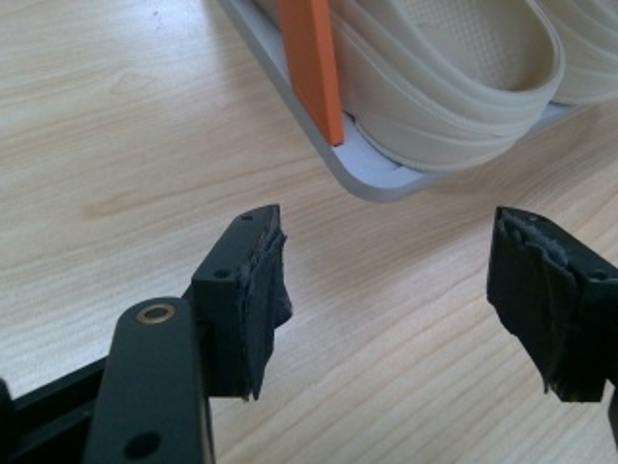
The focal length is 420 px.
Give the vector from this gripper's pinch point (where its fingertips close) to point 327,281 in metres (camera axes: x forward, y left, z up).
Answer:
(0.065, 0.012, -0.018)

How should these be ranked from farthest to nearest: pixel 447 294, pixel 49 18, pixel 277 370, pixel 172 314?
pixel 49 18, pixel 447 294, pixel 277 370, pixel 172 314

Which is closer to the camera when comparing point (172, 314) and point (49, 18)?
point (172, 314)

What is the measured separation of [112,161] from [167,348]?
144mm

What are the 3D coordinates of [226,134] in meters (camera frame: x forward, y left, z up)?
(0.199, 0.038, 0.045)

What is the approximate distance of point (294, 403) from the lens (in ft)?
0.50

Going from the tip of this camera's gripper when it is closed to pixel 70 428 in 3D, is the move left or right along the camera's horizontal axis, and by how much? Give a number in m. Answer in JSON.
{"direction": "left", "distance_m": 0.053}

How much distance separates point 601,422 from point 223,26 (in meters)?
0.26

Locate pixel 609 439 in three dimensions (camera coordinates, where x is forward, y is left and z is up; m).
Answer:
(0.163, -0.125, -0.087)

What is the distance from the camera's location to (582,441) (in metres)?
0.16

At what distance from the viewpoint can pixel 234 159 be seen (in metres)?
0.19

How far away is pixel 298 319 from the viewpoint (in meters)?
0.17

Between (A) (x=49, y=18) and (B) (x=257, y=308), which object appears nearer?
(B) (x=257, y=308)

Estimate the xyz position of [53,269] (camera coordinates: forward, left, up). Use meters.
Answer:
(0.161, 0.093, -0.014)

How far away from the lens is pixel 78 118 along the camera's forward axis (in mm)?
190

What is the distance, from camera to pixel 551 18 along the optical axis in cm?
19.8

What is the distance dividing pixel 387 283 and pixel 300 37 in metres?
0.11

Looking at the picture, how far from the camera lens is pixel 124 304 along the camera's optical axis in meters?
0.16

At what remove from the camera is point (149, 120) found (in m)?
0.20

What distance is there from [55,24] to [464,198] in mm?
215

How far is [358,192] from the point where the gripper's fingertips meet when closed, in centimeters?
8.4

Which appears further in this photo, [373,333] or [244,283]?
[373,333]

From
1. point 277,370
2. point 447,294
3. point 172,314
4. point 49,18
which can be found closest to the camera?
point 172,314

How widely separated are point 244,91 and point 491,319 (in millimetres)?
159

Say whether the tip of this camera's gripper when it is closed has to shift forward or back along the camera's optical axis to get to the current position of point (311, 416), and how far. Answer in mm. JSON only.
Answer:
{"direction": "forward", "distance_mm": 41}

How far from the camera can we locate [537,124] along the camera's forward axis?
0.742 feet

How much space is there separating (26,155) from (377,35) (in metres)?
0.15
